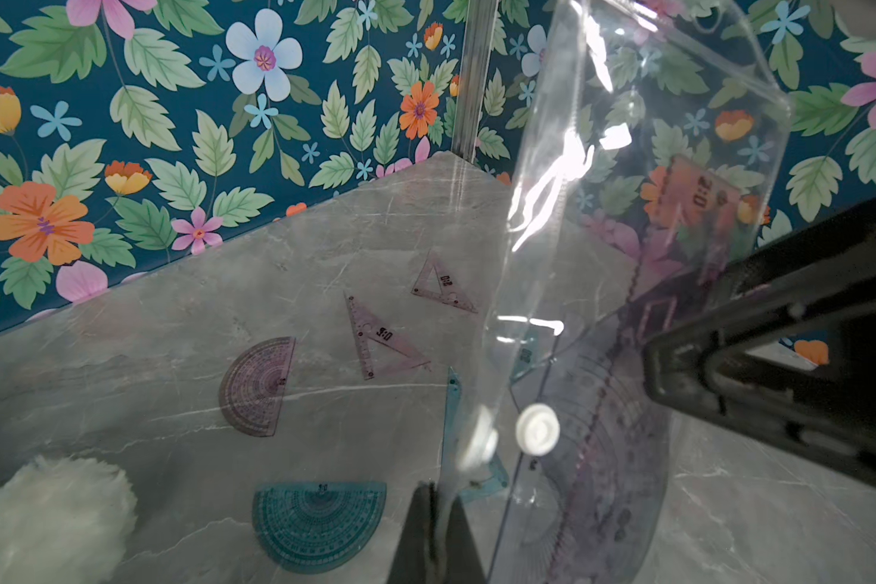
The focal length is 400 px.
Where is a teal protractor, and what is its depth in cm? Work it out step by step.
Location: (313, 520)
Edge pixels: (254, 528), (376, 527)
Size in the image = sqrt((376 - 254)**2 + (528 - 527)**2) = 122 px
Real size ~ 8.9 cm
Distance = focal length * real size / size in the image = 400 * 8.9 / 122 = 29.2 cm
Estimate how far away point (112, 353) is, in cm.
38.1
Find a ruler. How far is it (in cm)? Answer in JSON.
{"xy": [368, 329], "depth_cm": 43.2}
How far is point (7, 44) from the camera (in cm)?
31.8
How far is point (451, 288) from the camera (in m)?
0.491
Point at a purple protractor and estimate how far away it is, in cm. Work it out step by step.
Location: (253, 386)
Edge pixels: (241, 431), (264, 341)
Size in the image = sqrt((264 - 241)**2 + (431 - 341)**2) = 93 px
Real size ~ 8.6 cm
Distance = focal length * real size / size in the image = 400 * 8.6 / 93 = 37.0 cm
